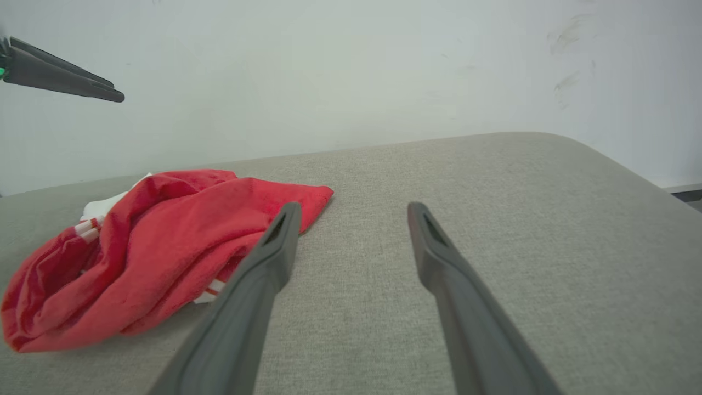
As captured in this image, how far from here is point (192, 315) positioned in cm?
19.1

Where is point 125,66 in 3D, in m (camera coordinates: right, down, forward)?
(-0.433, -0.251, 0.499)

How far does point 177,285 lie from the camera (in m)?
0.167

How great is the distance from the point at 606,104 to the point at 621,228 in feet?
1.665

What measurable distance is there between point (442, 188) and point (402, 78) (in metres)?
0.319

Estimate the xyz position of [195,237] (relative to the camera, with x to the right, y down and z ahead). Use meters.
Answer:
(-0.099, 0.027, 0.172)

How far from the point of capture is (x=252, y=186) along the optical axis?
255 millimetres

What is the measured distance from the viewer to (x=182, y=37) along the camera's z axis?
47.6 centimetres

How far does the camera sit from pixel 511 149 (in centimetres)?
35.9

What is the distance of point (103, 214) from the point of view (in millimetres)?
198

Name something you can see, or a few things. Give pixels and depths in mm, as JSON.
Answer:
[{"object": "pale wall", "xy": [329, 66], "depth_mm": 506}]

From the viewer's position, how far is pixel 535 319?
0.167 m

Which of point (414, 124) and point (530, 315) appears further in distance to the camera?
point (414, 124)

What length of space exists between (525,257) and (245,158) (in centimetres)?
56.1

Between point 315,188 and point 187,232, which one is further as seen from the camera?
point 315,188

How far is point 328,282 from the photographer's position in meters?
0.203

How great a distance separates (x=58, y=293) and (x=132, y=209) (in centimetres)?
6.4

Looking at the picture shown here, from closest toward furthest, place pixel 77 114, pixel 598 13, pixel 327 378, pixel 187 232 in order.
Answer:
pixel 327 378
pixel 187 232
pixel 598 13
pixel 77 114
